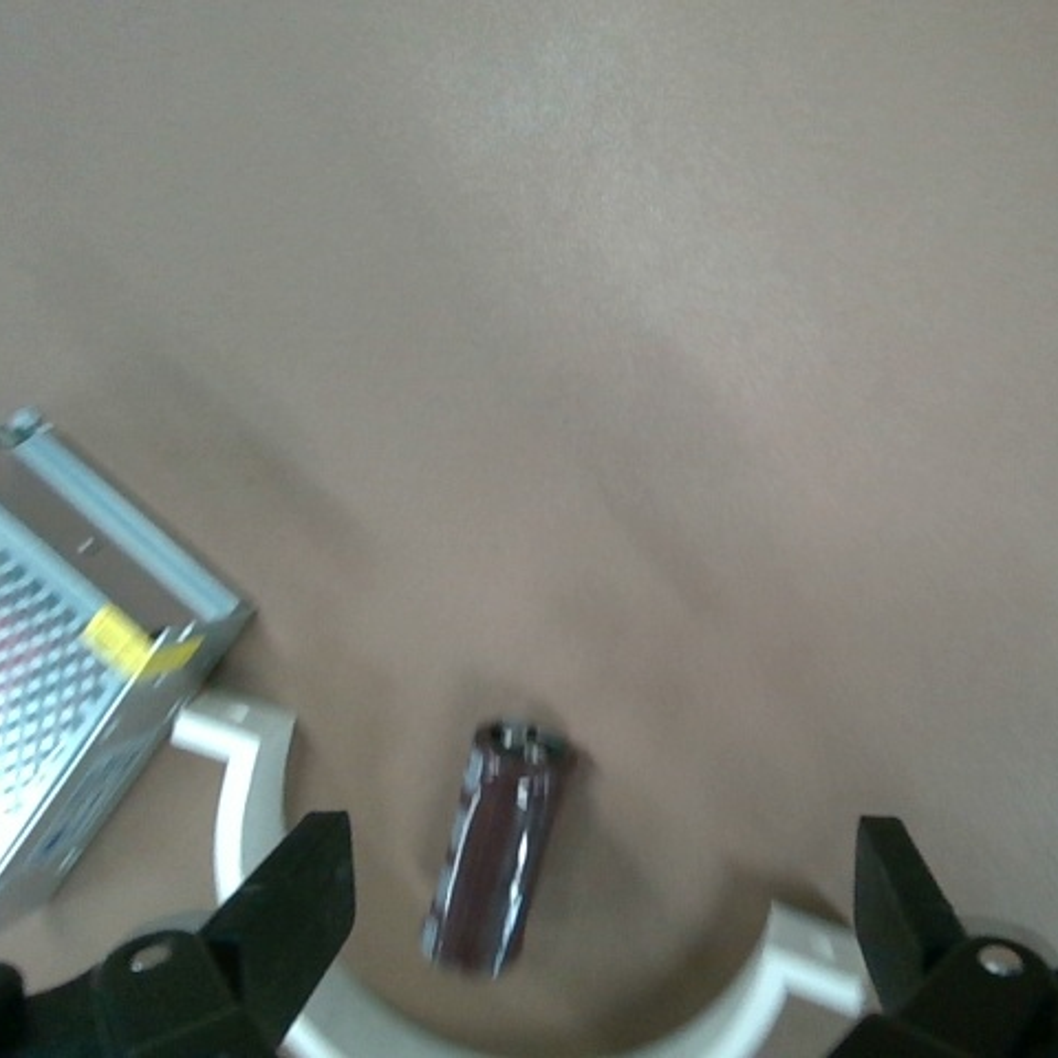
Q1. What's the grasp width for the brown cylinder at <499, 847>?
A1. 26 millimeters

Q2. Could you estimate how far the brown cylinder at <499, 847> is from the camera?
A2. 228 millimeters

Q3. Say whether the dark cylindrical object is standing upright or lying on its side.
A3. It is lying on its side.

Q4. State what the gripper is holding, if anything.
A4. The gripper doesn't appear to be holding anything.

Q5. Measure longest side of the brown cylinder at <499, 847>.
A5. 67 millimeters

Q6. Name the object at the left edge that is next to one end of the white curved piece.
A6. The perforated metal box

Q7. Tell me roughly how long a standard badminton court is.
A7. A standard badminton court is about 13.4 metres long.

